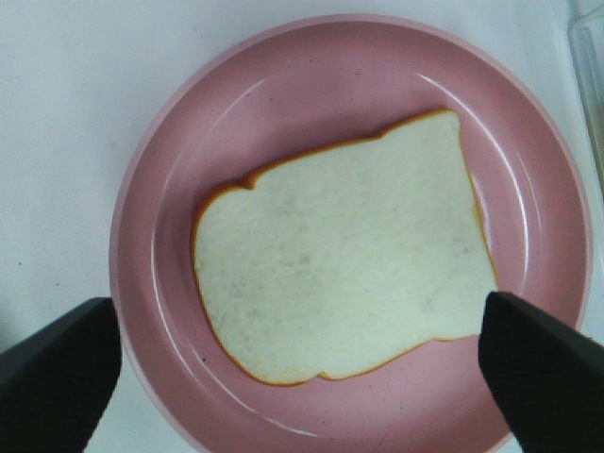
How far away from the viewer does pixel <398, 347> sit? 0.206 meters
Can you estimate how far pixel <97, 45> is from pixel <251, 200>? 0.098 meters
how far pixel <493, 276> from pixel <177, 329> 0.144 meters
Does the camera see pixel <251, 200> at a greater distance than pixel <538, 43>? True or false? false
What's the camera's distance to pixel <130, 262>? 0.192 meters
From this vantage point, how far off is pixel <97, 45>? 0.208 meters
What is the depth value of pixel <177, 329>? 0.206 meters
